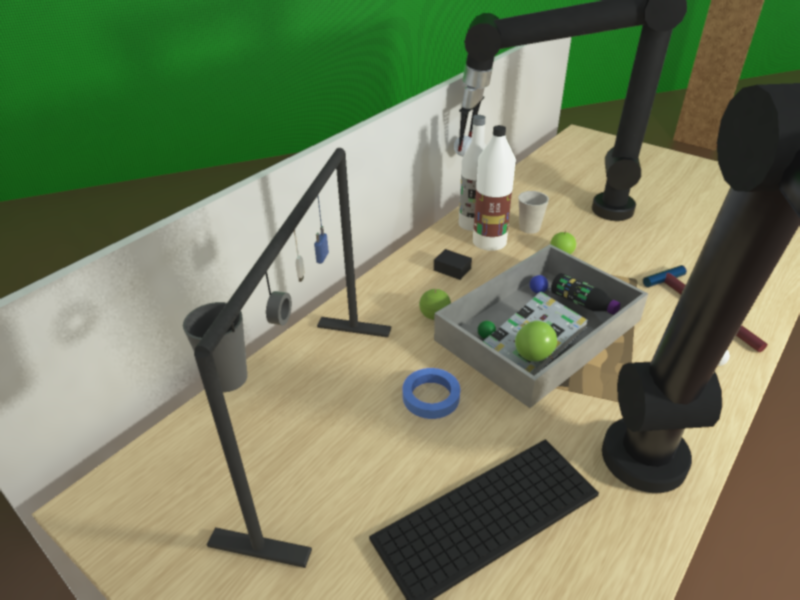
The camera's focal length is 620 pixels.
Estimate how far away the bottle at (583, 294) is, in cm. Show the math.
Physical span ≈ 15.7 cm
Edges: (553, 280), (618, 310)
Span in pixels = √((618 − 553)² + (310 − 280)²) = 72 px
Distance = focal length × physical span / span in pixels = 620 × 15.7 / 72 = 135.2 cm
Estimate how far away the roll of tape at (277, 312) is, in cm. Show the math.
Physical span ≈ 4.5 cm
Edges: (276, 324), (281, 292)
Span in pixels = √((281 − 276)² + (324 − 292)²) = 32 px
Distance = focal length × physical span / span in pixels = 620 × 4.5 / 32 = 87.2 cm
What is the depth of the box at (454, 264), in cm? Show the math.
Physical span ≈ 8.7 cm
Edges: (435, 258), (469, 270)
Span in pixels = √((469 − 435)² + (270 − 258)²) = 36 px
Distance = focal length × physical span / span in pixels = 620 × 8.7 / 36 = 149.8 cm
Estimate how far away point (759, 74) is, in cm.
429.4
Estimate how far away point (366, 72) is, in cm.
332.3
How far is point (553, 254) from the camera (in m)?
1.467
